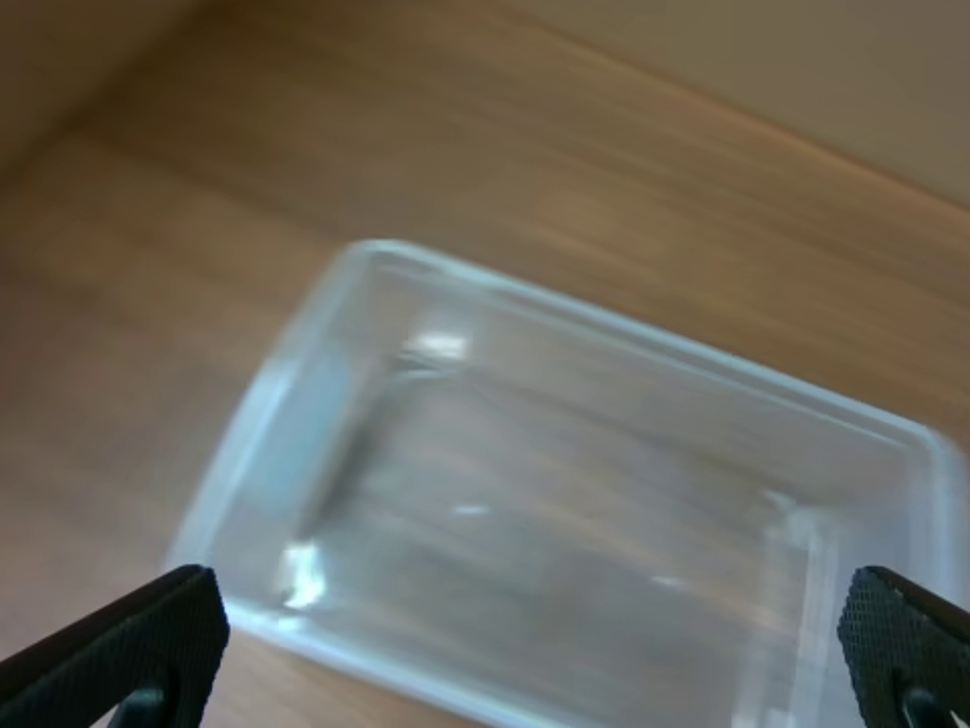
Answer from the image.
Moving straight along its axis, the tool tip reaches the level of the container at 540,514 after 23 cm.
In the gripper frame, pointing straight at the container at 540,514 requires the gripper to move down.
